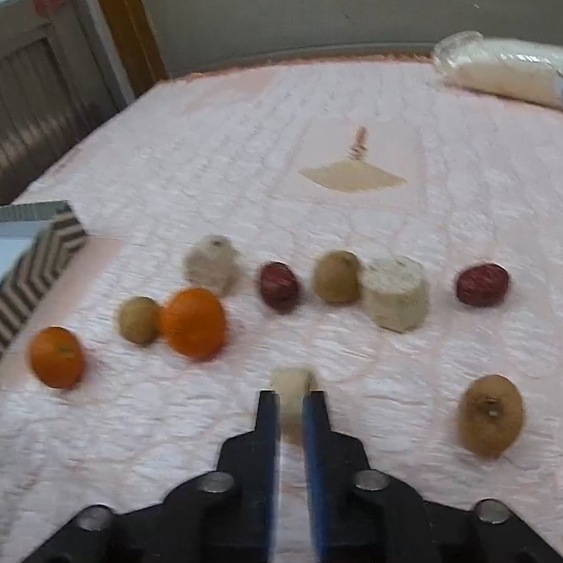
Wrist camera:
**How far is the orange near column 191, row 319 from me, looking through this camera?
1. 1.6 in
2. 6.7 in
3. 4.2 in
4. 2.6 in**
2

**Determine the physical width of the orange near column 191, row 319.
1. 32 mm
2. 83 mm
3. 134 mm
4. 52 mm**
1

